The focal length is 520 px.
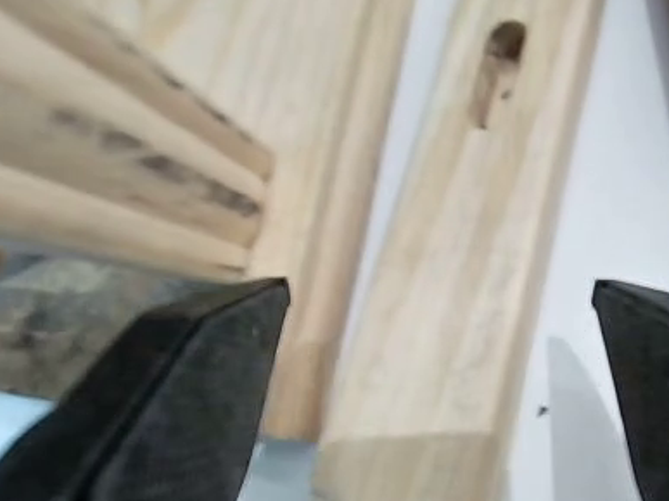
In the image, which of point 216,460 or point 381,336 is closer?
point 216,460

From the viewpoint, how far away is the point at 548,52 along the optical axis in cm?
12.3

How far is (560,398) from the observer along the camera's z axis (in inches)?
4.20

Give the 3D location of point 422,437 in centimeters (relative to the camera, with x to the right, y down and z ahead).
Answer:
(1.8, 3.9, 10.5)

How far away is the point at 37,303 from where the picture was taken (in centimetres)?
17.9

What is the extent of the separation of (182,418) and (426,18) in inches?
5.62

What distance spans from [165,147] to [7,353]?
105mm

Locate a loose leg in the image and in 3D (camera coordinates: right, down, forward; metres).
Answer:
(453, 318), at (0.026, 0.015, 0.110)

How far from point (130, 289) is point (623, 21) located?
15.7cm

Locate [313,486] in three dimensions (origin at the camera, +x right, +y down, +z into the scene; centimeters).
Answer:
(-0.4, 5.0, 11.2)

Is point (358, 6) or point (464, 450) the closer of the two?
point (464, 450)

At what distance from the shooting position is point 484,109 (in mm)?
130

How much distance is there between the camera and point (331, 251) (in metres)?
0.139

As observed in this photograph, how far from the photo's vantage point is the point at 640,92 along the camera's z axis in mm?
124

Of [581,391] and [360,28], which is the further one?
[360,28]

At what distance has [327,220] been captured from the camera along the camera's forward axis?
0.459ft

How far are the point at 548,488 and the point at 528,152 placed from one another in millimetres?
74

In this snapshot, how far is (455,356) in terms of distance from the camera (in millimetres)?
107
